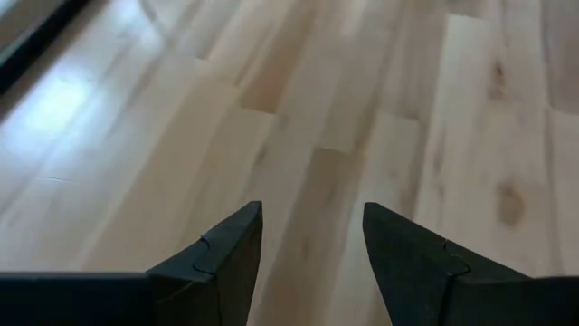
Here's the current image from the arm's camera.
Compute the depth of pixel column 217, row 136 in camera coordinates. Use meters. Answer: Looks like 0.256 m.
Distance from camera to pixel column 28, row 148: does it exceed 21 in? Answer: no
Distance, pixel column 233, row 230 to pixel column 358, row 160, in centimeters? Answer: Around 17.4 cm, point to point.
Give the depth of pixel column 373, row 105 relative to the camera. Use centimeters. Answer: Pixel column 373, row 105 sits about 26.1 cm away.
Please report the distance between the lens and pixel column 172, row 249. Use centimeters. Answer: About 21.5 cm from the camera.
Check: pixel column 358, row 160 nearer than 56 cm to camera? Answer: yes
